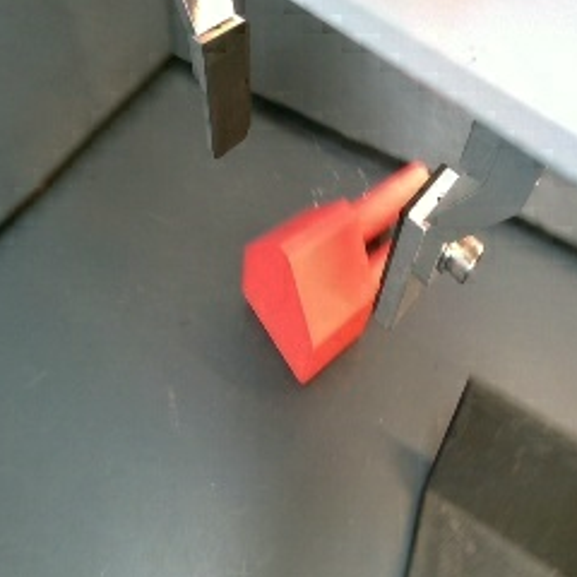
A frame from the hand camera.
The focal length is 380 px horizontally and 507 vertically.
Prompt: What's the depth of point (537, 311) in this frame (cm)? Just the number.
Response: 21.7

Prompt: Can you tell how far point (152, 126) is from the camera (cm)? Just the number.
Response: 26.7

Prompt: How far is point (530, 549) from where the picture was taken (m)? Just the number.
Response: 0.153

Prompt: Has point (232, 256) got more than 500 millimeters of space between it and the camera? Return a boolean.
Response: false

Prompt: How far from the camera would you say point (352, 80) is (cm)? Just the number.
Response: 26.0

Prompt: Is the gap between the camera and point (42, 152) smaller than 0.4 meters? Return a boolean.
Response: true

